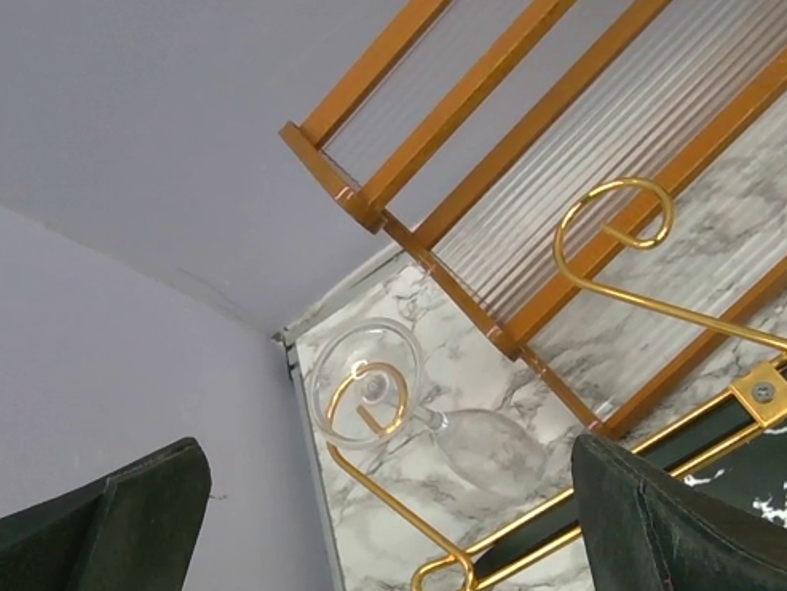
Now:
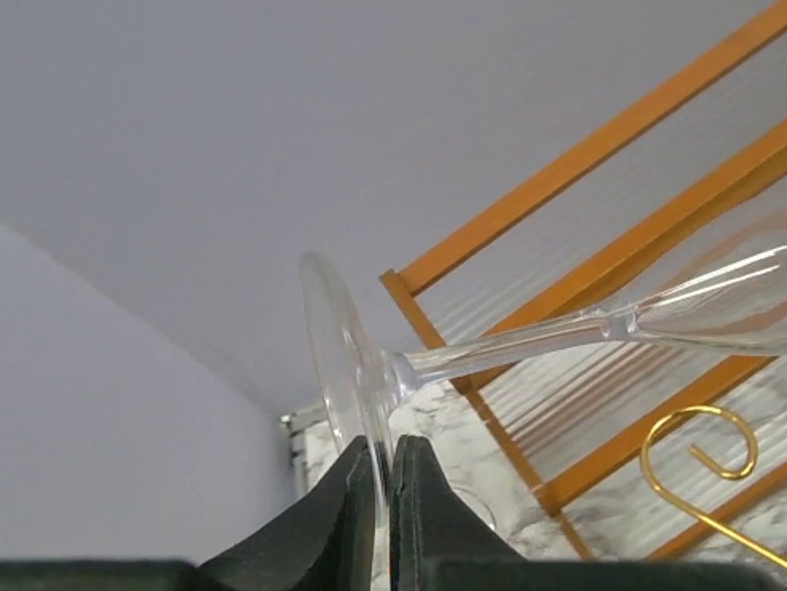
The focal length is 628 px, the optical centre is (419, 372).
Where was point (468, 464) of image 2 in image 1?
[454, 340]
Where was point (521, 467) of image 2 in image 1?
[472, 312]
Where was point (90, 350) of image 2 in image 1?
[46, 285]
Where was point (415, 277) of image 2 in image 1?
[318, 125]
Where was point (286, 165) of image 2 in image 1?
[191, 50]
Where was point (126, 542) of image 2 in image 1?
[113, 461]
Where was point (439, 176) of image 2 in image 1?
[358, 32]
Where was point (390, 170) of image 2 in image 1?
[303, 35]
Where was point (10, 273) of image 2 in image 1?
out of view
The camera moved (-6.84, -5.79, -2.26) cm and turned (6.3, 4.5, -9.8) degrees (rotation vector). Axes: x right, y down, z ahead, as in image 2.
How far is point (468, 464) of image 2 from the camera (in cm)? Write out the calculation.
Same point in image 1: (454, 340)
Lens distortion: small
Corrected for the turn = (454, 340) rotated by (-6.3, -4.5, 9.8) degrees = (404, 411)
Parallax in x = 404 - 468 = -64 px
Pixels from centre = 404 - 419 = -15 px
Depth = (focal length * move right - pixels from centre * move ahead) / parallax = (628 * (-6.84) - (-15) * (-2.26)) / (-64) = (-4295.52 - 33.9) / (-64) = -4329.42 / (-64) = 67.6 cm
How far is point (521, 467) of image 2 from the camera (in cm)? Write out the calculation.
Same point in image 1: (472, 312)
Lens distortion: small
Corrected for the turn = (472, 312) rotated by (-6.3, -4.5, 9.8) degrees = (426, 387)
Parallax in x = 426 - 521 = -95 px
Pixels from centre = 426 - 419 = 7 px
Depth = (focal length * move right - pixels from centre * move ahead) / parallax = (628 * (-6.84) - 7 * (-2.26)) / (-95) = (-4295.52 - (-15.82)) / (-95) = -4279.7 / (-95) = 45.0 cm
